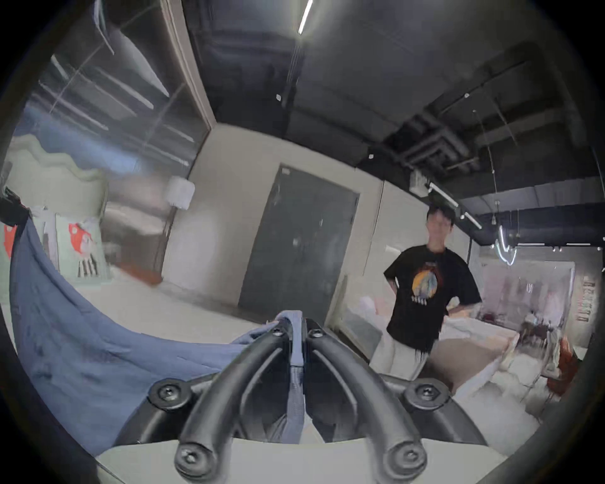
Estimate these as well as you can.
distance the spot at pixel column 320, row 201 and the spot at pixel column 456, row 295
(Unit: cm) 237 centimeters
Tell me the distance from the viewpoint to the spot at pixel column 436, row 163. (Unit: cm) 305 centimeters
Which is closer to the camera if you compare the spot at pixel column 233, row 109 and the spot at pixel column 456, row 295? the spot at pixel column 456, row 295
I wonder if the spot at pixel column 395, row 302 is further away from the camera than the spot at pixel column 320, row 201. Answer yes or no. no
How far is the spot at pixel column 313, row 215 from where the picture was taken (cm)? 281 centimeters
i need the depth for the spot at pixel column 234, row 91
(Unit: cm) 246 centimeters
